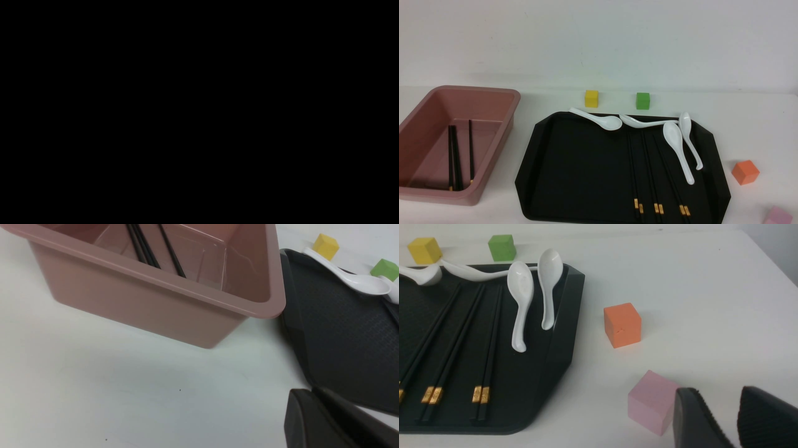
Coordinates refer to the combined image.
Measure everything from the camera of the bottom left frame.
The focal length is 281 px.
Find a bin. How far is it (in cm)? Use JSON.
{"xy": [156, 302], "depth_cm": 22.6}
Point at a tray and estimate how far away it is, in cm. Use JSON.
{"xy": [343, 342], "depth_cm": 36.9}
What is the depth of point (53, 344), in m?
0.23
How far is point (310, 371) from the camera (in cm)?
30.7
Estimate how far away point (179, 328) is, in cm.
25.8
